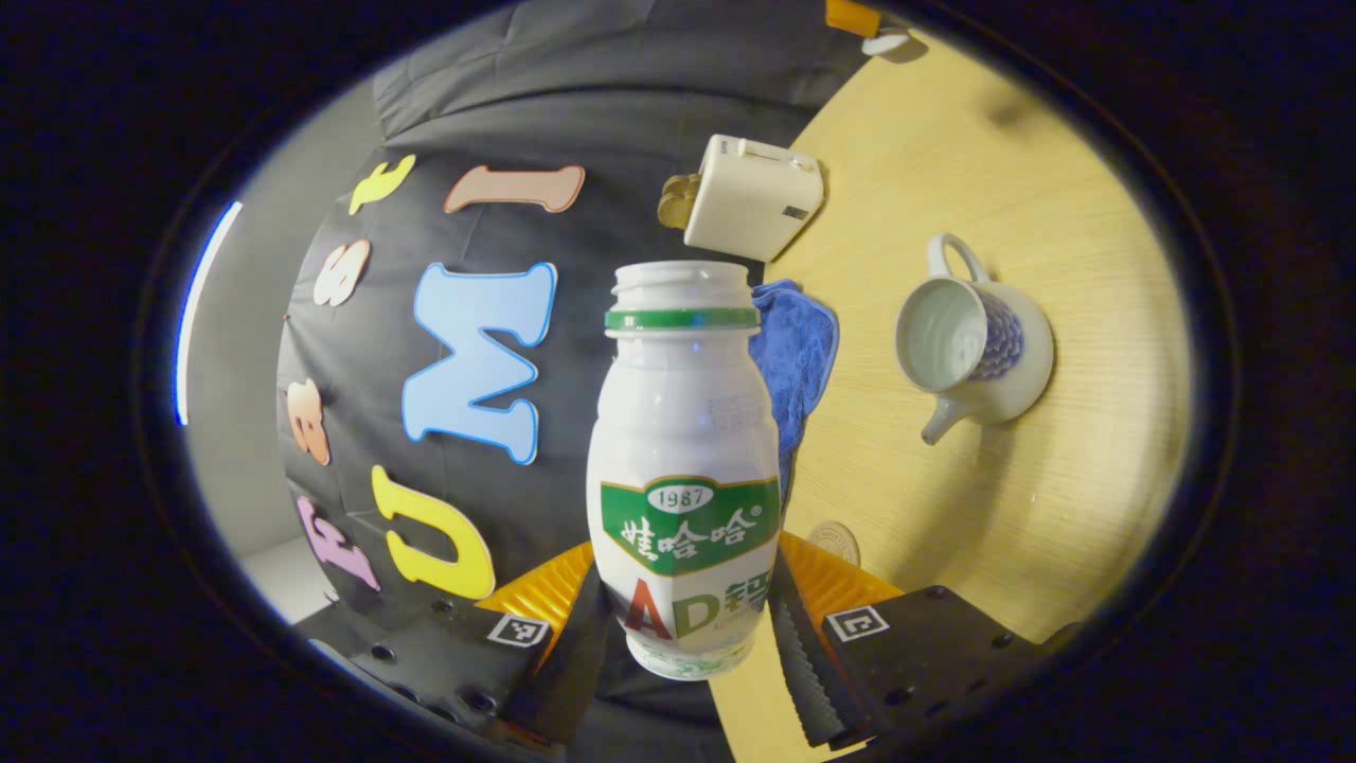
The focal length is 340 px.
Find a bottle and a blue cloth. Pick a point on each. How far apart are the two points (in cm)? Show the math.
Bottle: at (684, 496), depth ≈ 7.5 cm
Blue cloth: at (792, 348), depth ≈ 40.0 cm
Difference across the image ≈ 16.2 cm
Depth difference = 40.0 − 7.5 = 32.5 cm
Total distance = √(difference across the image² + depth difference²) = √(16.2² + 32.5²) = 36.3 cm
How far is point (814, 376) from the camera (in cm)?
36.2
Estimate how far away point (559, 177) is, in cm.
55.7
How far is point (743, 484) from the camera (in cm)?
8.0
